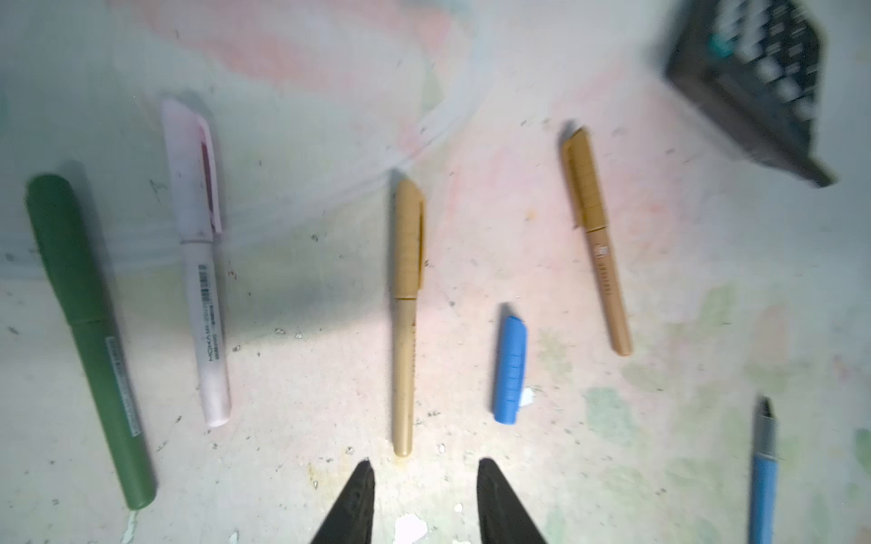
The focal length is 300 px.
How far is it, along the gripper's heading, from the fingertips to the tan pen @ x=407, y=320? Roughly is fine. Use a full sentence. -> The forward offset of the tan pen @ x=407, y=320 from the gripper's fingertips along the approach axis is 3 inches.
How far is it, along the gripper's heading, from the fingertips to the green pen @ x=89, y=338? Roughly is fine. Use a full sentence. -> The forward offset of the green pen @ x=89, y=338 from the gripper's fingertips along the approach axis is 2 inches.
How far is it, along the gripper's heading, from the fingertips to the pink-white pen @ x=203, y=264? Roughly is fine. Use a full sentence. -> The forward offset of the pink-white pen @ x=203, y=264 from the gripper's fingertips along the approach axis is 3 inches.
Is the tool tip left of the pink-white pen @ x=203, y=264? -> No.
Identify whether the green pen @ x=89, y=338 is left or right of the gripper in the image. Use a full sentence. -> With respect to the fingers, the green pen @ x=89, y=338 is located on the left.
